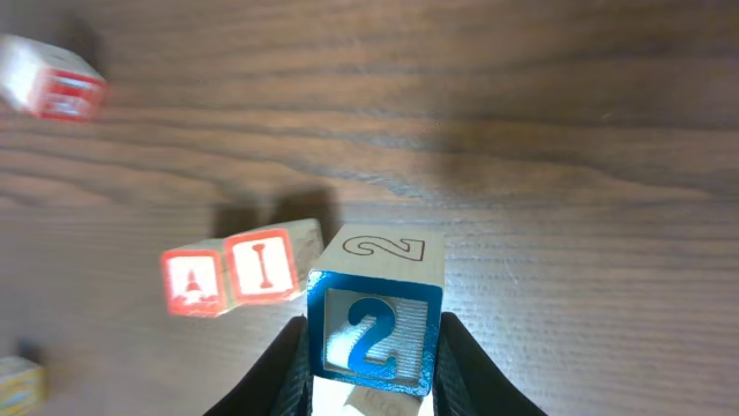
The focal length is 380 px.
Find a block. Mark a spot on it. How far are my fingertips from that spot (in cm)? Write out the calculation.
Where the fingertips would meet: pixel (365, 344), depth ≈ 9.5 cm
Block: pixel (375, 279), depth ≈ 7.8 cm
Forward = object depth - fingertip depth = 7.8 - 9.5 = -1.7 cm
Right of the fingertips ≈ 0.2 cm
Down from the fingertips ≈ -2.0 cm
Straight-line distance = √(forward² + right² + down²) = √((-1.7)² + 0.2² + (-2.0)²) = 2.6 cm
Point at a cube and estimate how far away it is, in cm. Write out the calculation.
Location: (273, 253)
Edges: (269, 225), (283, 300)
Size in the image = √((283 - 269)² + (300 - 225)²) = 76 px
Physical size ≈ 3.1 cm
Depth = focal length × physical size / size in the image = 380 × 3.1 / 76 = 15.5 cm
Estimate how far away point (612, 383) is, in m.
0.145
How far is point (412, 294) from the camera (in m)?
0.077
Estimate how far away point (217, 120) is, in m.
0.192
